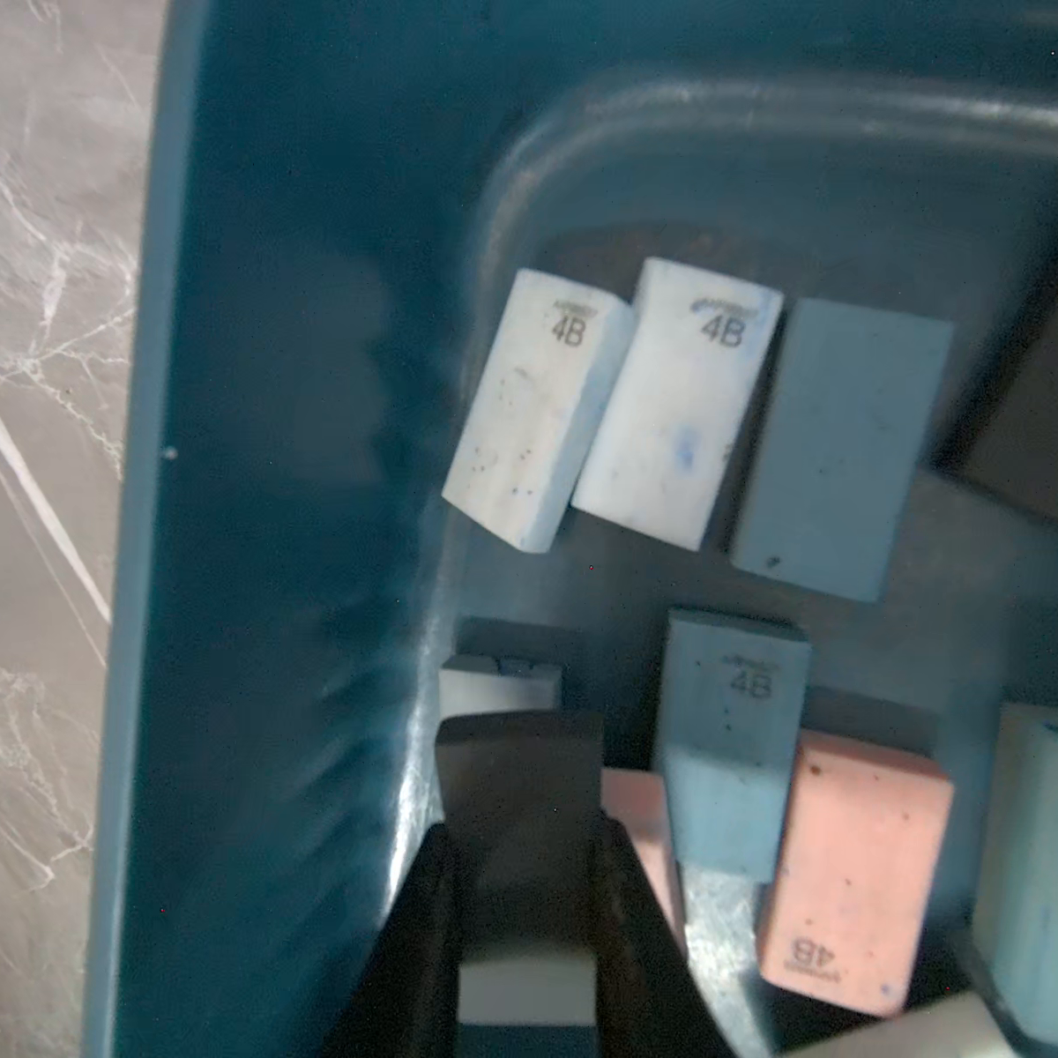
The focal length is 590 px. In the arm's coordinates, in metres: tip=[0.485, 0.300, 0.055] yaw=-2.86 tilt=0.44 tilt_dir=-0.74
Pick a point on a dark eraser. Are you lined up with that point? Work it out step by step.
Dark eraser: pixel (517, 778)
Going straight down, the gripper lands at: (532, 855)
Error right in the picture ≈ -0.001 m
Error up in the picture ≈ 0.016 m
Picture right, in the arm's axes = (cos(yaw), sin(yaw)) = (cos(-2.86), sin(-2.86)) = (-0.961, -0.278)
Picture up, in the arm's axes = (-sin(yaw), cos(yaw)) = (0.278, -0.961)
Move = error right × picture right + error up × picture up = -0.001 × (-0.961, -0.278) + 0.016 × (0.278, -0.961) = (0.005, -0.015) m
New position = tip + move = (0.485, 0.300) + (0.005, -0.015) = (0.490, 0.285) m
Distance to move = √(0.005² + (-0.015)²) = 0.016 m
Lined up (within 0.02 m)? 0.016 < 0.02, so yes
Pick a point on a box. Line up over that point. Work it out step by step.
Box: pixel (250, 367)
Going straight down, the gripper lands at: (532, 855)
Error right in the picture ≈ -0.033 m
Error up in the picture ≈ 0.070 m
Picture right, in the arm's axes = (cos(yaw), sin(yaw)) = (cos(-2.86), sin(-2.86)) = (-0.961, -0.278)
Picture up, in the arm's axes = (-sin(yaw), cos(yaw)) = (0.278, -0.961)
Move = error right × picture right + error up × picture up = -0.033 × (-0.961, -0.278) + 0.070 × (0.278, -0.961) = (0.051, -0.058) m
New position = tip + move = (0.485, 0.300) + (0.051, -0.058) = (0.536, 0.242) m
Distance to move = √(0.051² + (-0.058)²) = 0.077 m
Lined up before the move (within 0.02 m)? 0.077 ≥ 0.02, so no
